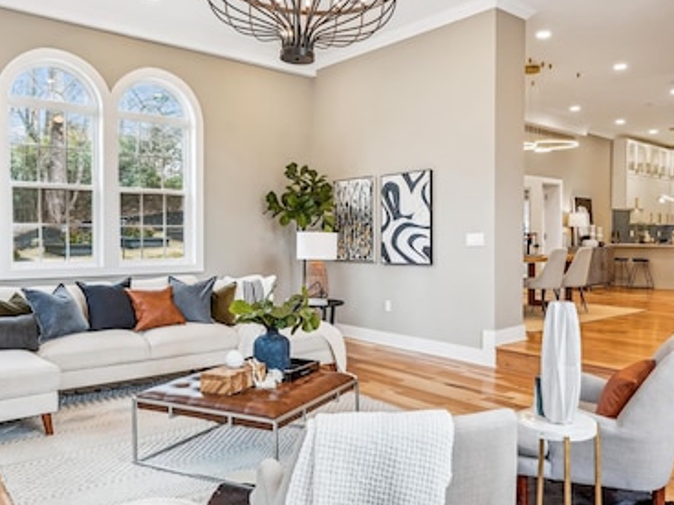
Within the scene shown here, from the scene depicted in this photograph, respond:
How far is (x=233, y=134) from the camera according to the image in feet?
22.4

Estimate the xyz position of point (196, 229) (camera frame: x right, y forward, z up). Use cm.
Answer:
(-158, 657, 26)

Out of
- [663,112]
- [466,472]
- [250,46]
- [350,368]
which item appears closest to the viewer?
[466,472]

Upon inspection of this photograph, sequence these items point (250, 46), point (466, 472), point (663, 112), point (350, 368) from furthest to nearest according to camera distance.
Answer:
point (663, 112) → point (250, 46) → point (350, 368) → point (466, 472)

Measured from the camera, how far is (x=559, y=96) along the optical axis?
8.94m

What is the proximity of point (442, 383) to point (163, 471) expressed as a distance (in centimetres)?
243

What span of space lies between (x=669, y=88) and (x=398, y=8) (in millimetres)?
5243

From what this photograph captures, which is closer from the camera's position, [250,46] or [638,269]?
[250,46]

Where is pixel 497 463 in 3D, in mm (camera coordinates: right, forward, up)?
(403, 1403, -530)

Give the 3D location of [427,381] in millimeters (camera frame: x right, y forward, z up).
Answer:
(777, 4782, -1095)

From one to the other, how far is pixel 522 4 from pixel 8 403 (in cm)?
527

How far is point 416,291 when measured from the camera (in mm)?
5999

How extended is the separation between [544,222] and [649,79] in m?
3.48

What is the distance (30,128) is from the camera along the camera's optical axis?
561 cm

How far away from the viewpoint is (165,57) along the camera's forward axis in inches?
249

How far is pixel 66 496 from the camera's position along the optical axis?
9.20 ft

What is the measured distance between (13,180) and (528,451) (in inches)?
207

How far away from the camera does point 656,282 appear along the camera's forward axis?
11.0 m

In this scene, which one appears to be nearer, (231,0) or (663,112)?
(231,0)

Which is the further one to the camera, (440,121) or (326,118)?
(326,118)

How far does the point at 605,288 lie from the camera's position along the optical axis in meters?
11.4

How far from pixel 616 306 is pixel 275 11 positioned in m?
7.44

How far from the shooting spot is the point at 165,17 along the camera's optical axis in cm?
591
